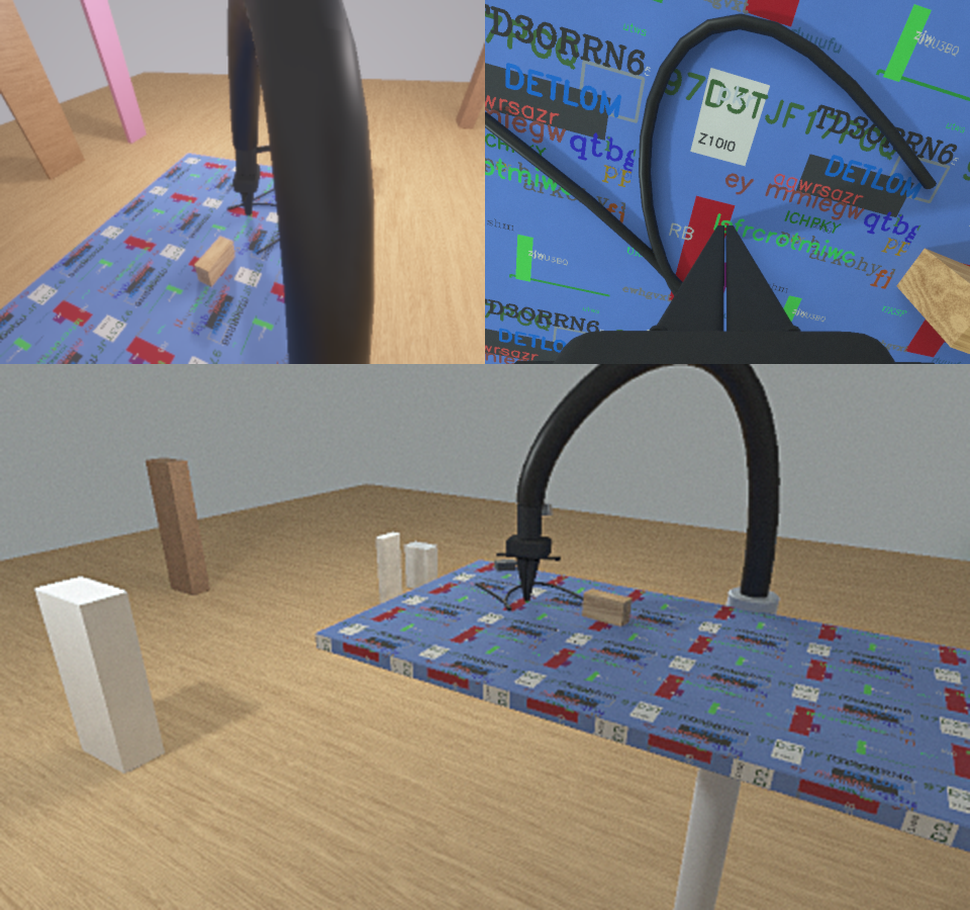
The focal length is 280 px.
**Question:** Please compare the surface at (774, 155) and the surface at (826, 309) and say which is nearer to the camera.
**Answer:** The surface at (774, 155).

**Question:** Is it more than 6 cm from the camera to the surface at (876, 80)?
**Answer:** Yes

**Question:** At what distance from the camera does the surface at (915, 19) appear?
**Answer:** Roughly 13.0 cm from the viewpoint.

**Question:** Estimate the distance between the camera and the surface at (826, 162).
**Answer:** Estimated at 15.1 cm.

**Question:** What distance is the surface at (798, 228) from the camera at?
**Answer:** I'd say 16.4 cm.

